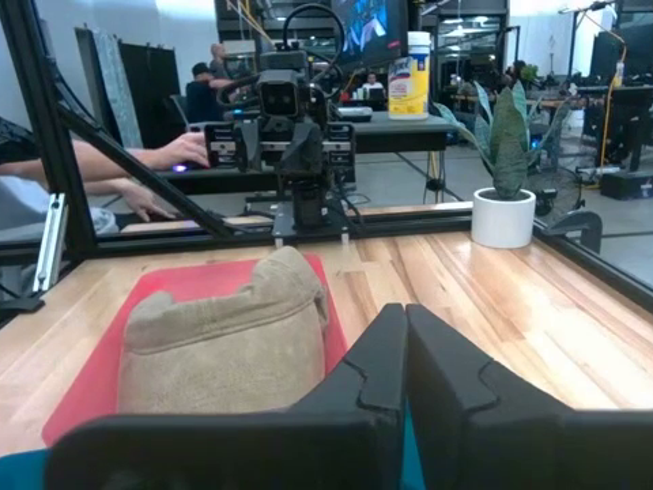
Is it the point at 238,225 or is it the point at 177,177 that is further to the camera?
the point at 177,177

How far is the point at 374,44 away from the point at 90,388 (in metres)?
0.988

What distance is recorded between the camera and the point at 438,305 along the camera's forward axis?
516 millimetres

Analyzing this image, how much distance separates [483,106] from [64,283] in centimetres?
65.4

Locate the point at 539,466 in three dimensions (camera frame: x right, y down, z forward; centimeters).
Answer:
(2.1, 2.2, 4.2)

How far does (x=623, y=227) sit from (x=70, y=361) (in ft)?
12.339

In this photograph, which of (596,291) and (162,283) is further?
(162,283)

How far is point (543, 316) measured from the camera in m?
0.473

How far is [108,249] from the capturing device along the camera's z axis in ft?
2.451

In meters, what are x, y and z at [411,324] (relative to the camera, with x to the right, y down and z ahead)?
(0.018, 0.017, 0.091)

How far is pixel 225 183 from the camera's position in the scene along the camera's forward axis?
1.081 meters

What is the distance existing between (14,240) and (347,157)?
60.7 cm

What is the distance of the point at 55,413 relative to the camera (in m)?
0.390

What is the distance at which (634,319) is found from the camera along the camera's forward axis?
45.0cm

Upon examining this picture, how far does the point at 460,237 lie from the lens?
0.725 meters

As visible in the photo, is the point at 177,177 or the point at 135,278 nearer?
the point at 135,278

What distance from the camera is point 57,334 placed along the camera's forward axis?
0.519m

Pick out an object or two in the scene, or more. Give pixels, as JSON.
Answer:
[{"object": "tan hat", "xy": [226, 342]}]
